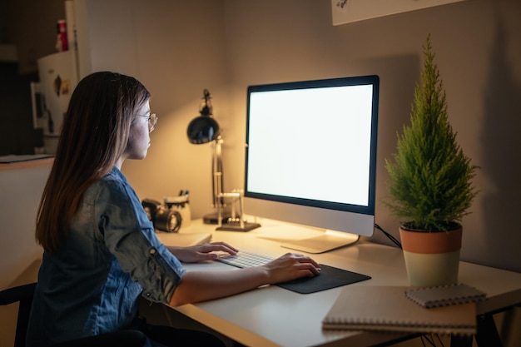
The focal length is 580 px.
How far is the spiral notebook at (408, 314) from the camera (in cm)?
115.4
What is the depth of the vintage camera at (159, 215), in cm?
207.2
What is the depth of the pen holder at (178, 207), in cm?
214.5
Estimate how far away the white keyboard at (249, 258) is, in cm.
164.8
